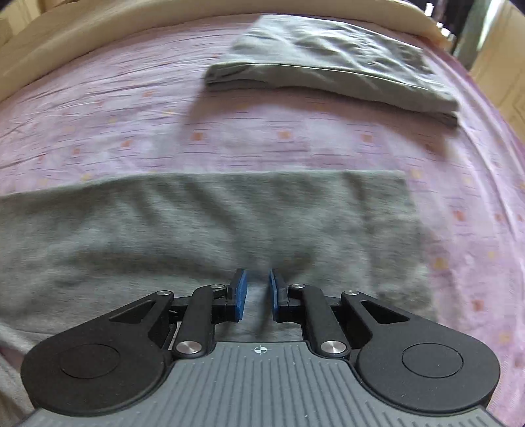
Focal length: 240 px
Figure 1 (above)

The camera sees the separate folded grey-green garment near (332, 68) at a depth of 227 millimetres.
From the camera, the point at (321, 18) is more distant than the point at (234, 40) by 51 millimetres.
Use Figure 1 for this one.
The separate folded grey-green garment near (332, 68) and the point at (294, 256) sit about 210 millimetres from each other.
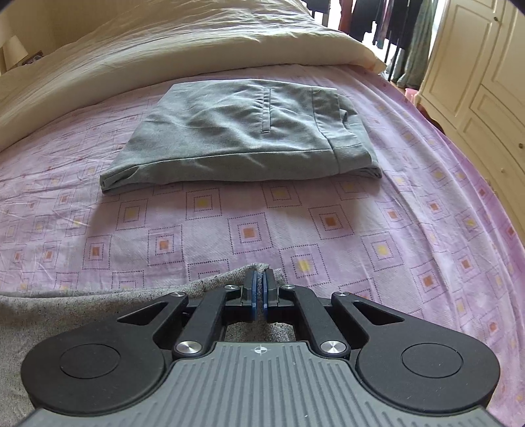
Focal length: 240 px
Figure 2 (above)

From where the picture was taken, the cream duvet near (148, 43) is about 468 millimetres away.
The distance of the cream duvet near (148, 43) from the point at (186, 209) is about 556 millimetres.
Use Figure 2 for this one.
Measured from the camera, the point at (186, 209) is 239 millimetres away.
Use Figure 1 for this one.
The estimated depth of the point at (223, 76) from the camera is 230 millimetres.
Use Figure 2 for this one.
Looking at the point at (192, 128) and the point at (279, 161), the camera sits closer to the point at (279, 161).
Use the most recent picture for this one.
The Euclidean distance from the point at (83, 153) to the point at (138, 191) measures 168 millimetres.
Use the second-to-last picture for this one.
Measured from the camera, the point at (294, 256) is 169 millimetres away.
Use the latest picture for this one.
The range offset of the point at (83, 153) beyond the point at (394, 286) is 115 millimetres.
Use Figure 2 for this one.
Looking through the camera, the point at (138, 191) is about 254 millimetres away.
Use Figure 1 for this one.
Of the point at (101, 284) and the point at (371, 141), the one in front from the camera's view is the point at (101, 284).
